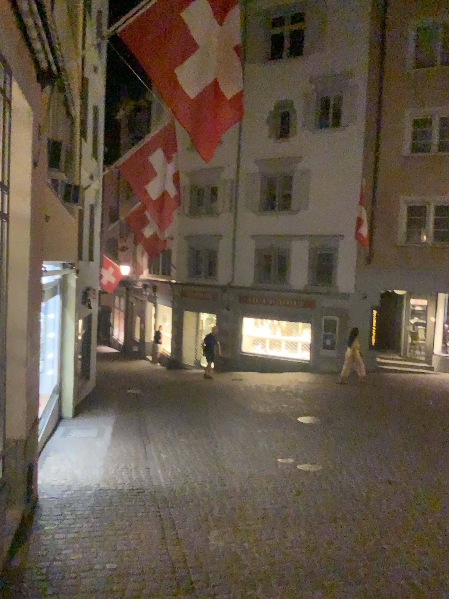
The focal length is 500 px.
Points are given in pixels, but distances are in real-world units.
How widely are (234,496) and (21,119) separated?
12.6ft

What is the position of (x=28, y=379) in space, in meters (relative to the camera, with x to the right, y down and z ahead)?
(-1.71, 0.75, 4.37)

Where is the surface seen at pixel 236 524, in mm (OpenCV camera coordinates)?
(108, 1977, 4285)

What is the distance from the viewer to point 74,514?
175 inches

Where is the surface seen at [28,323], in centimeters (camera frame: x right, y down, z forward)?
(-171, 26, 438)

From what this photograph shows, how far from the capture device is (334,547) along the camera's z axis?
3.84 m

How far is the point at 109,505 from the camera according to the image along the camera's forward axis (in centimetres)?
468

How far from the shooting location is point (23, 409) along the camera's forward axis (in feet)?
13.6

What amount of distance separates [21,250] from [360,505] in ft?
12.5

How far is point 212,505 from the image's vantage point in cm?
470

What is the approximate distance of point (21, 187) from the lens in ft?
13.1

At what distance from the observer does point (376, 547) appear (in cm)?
384

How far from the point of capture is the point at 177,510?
15.1ft

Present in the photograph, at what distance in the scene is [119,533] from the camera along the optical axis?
4.09 meters
